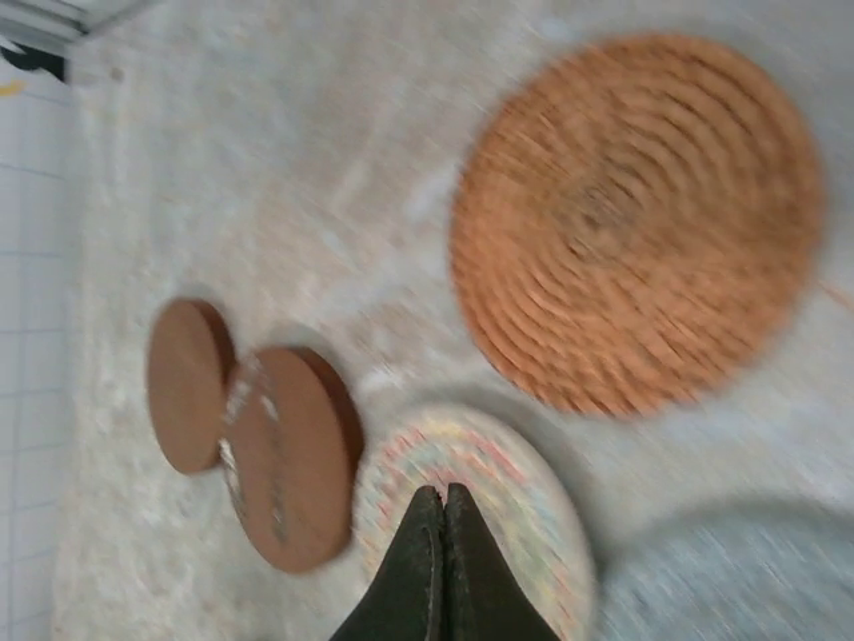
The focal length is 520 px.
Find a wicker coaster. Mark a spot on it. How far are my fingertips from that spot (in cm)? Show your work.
Where the fingertips would meet: pixel (443, 512), depth ≈ 9.5 cm
Wicker coaster: pixel (638, 207), depth ≈ 14.3 cm
Forward = object depth - fingertip depth = 14.3 - 9.5 = 4.8 cm
Right of the fingertips ≈ 5.5 cm
Down from the fingertips ≈ -6.6 cm
Distance = √(forward² + right² + down²) = √(4.8² + 5.5² + (-6.6)²) = 9.8 cm
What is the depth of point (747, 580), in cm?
12.6
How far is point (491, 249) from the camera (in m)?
0.174
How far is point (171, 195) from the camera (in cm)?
35.4
